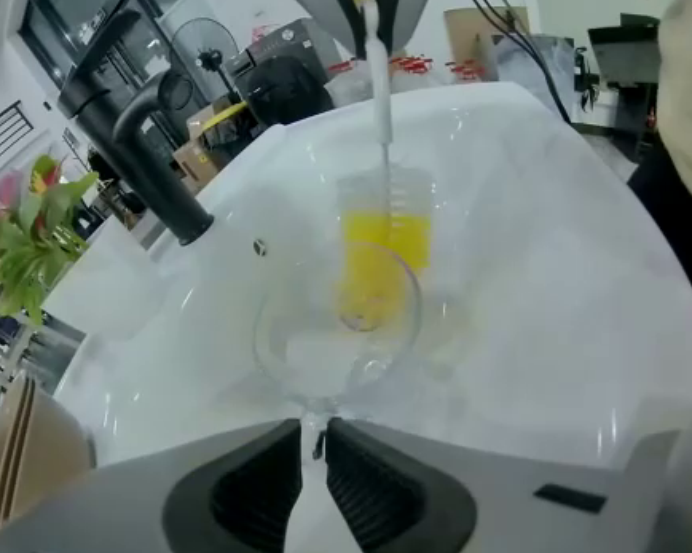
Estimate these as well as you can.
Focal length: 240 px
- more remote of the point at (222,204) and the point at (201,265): The point at (222,204)
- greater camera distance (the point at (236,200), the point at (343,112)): The point at (343,112)
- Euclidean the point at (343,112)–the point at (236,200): 24.6 centimetres
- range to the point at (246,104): 154.4 centimetres
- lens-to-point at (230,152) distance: 183.9 centimetres
